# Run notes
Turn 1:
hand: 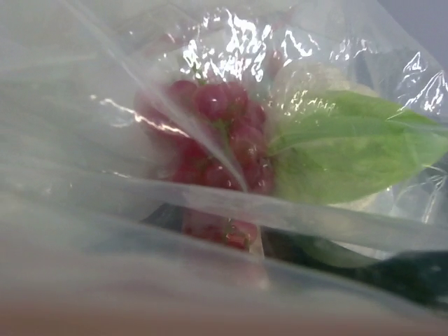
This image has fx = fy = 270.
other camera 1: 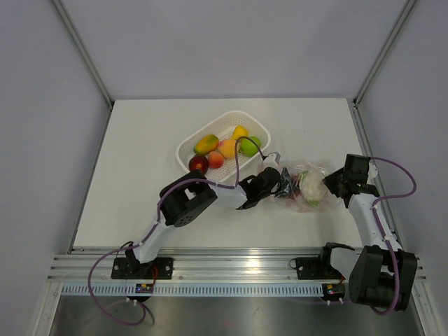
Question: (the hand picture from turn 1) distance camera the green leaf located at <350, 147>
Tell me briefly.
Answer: Estimated at 5.8 in.

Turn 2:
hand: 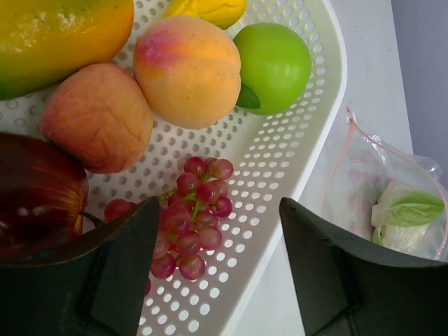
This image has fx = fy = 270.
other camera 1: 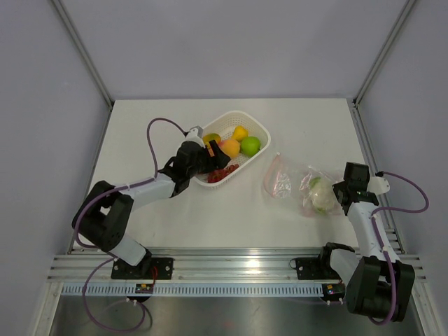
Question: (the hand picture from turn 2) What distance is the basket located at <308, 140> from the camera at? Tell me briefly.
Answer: The basket located at <308, 140> sits about 9.2 in away.

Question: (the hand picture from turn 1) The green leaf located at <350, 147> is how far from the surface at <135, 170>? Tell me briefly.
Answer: That's roughly 4.5 in.

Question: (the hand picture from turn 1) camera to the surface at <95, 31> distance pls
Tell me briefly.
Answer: 4.9 in from the camera.

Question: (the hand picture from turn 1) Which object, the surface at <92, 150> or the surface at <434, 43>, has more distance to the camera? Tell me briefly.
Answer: Looks like the surface at <434, 43>.

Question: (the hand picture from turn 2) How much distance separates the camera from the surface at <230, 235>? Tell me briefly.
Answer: The surface at <230, 235> sits about 8.2 in away.

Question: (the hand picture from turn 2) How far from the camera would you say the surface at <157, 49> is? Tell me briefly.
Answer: Roughly 6.5 in.

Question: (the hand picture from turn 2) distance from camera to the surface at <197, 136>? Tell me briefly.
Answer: It's roughly 10.1 in from the lens.

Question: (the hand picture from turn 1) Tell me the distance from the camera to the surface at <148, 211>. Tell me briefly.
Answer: It's 5.1 in away.

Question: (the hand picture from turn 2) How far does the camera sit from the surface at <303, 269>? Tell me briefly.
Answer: It's 4.5 in away.

